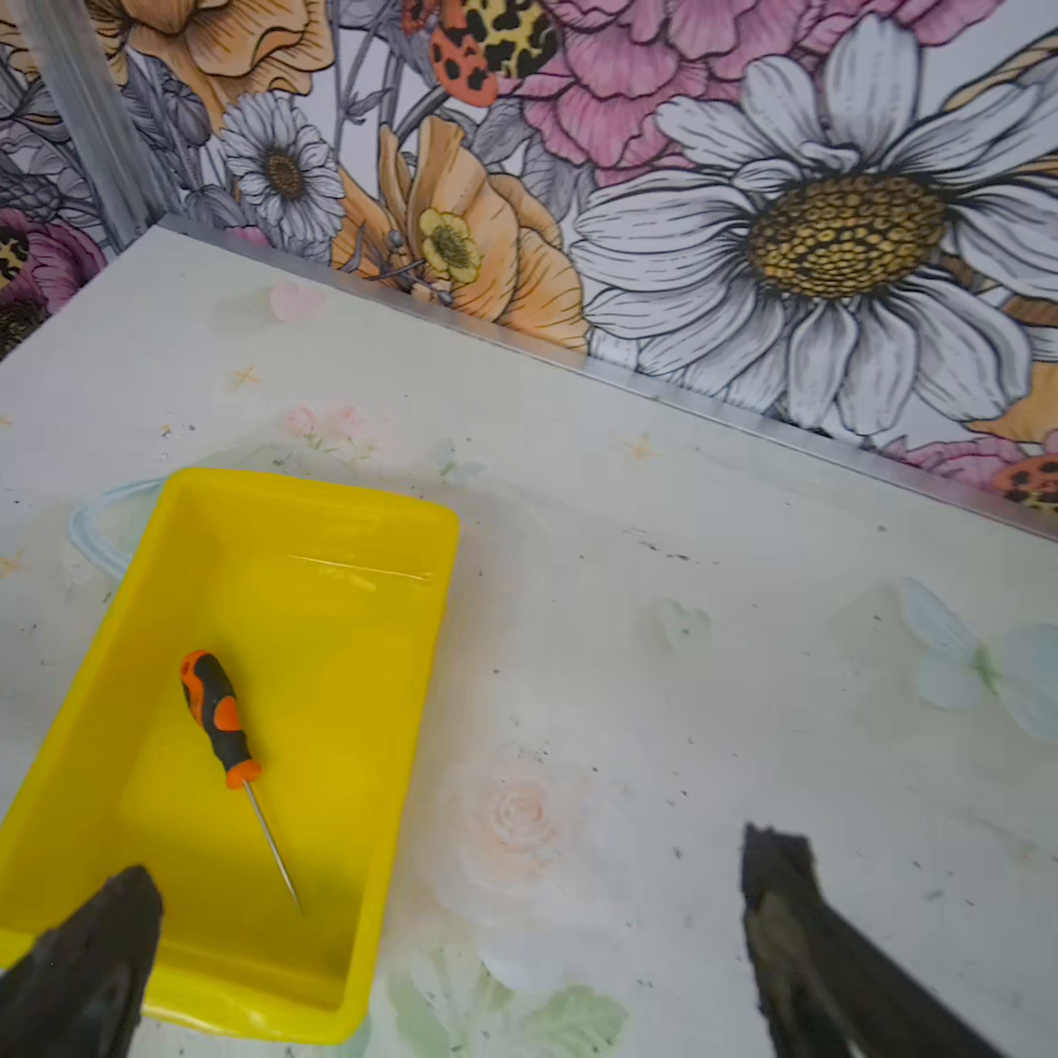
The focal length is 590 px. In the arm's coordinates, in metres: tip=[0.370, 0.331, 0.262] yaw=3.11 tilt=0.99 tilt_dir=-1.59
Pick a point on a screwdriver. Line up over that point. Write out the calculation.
Screwdriver: at (219, 706)
Spot straight below the gripper: (458, 911)
Error right in the image ≈ -0.137 m
Error up in the image ≈ 0.098 m
Image right, in the arm's axes = (cos(yaw), sin(yaw)) = (cos(3.11), sin(3.11)) = (-1.000, 0.032)
Image up, in the arm's axes = (-sin(yaw), cos(yaw)) = (-0.032, -1.000)
Move = error right * image right + error up * image up = -0.137 * (-1.000, 0.032) + 0.098 * (-0.032, -1.000) = (0.134, -0.102) m
Goal = tip + move = (0.370, 0.331) + (0.134, -0.102) = (0.504, 0.229) m
Distance to move = sqrt(0.134^2 + (-0.102)^2) = 0.168 m
Lined up before the move (within 0.02 m)? 0.168 >= 0.02, so no
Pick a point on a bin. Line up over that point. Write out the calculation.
Bin: at (307, 490)
Spot straight below the gripper: (458, 911)
Error right in the image ≈ -0.089 m
Error up in the image ≈ 0.206 m
Image right, in the arm's axes = (cos(yaw), sin(yaw)) = (cos(3.11), sin(3.11)) = (-1.000, 0.032)
Image up, in the arm's axes = (-sin(yaw), cos(yaw)) = (-0.032, -1.000)
Move = error right * image right + error up * image up = -0.089 * (-1.000, 0.032) + 0.206 * (-0.032, -1.000) = (0.082, -0.209) m
Goal = tip + move = (0.370, 0.331) + (0.082, -0.209) = (0.452, 0.122) m
Distance to move = sqrt(0.082^2 + (-0.209)^2) = 0.225 m
Lined up before the move (within 0.02 m)? 0.225 >= 0.02, so no
